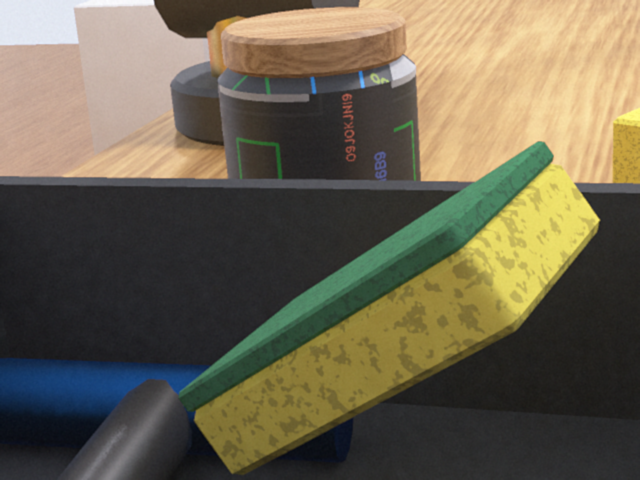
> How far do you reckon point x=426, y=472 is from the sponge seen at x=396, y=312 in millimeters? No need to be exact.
100
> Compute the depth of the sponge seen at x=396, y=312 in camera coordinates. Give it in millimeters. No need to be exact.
246
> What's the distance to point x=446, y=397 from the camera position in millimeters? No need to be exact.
365
